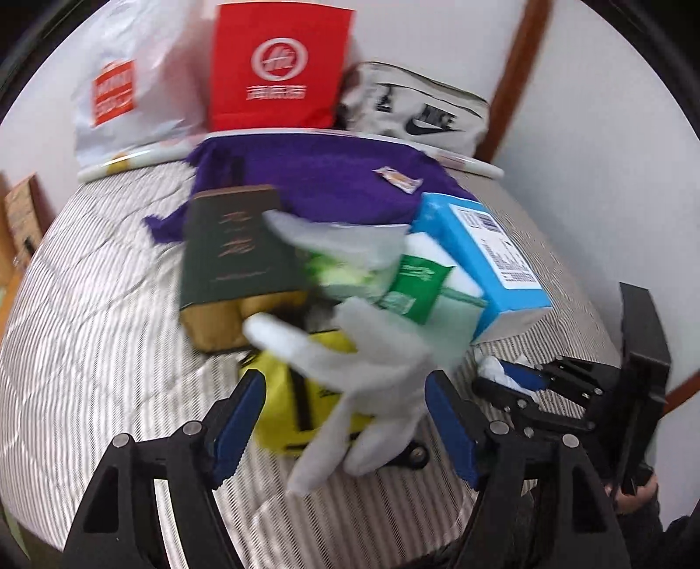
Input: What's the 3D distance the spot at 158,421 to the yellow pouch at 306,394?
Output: Straight line: 10.9 centimetres.
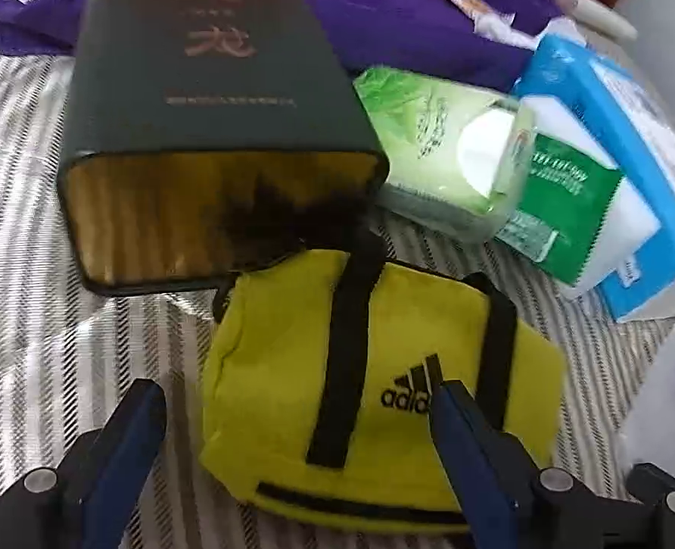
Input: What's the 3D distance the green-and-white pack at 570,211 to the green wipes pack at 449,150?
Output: Straight line: 5.3 centimetres.
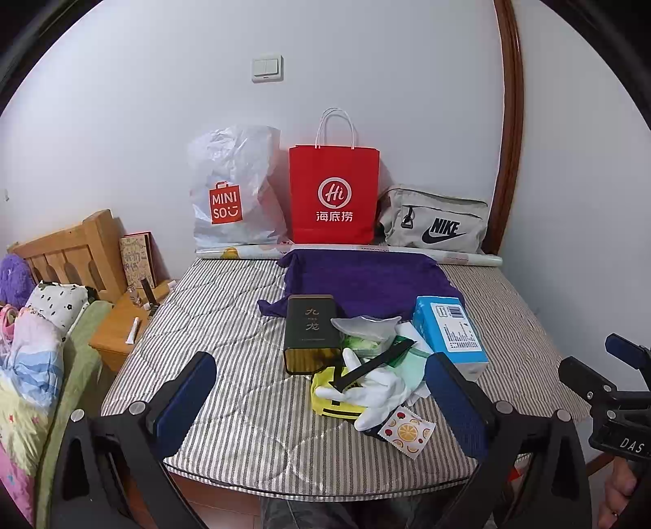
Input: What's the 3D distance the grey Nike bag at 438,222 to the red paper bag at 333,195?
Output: Straight line: 29.7 centimetres.
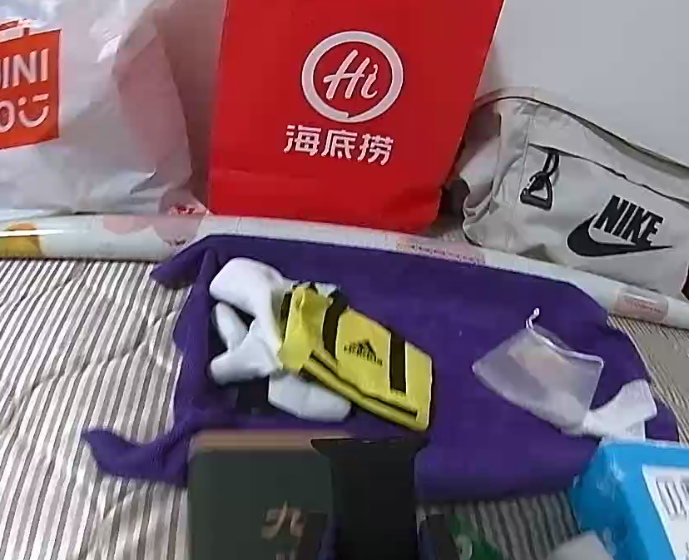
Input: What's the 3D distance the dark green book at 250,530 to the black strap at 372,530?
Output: Straight line: 9.0 centimetres.
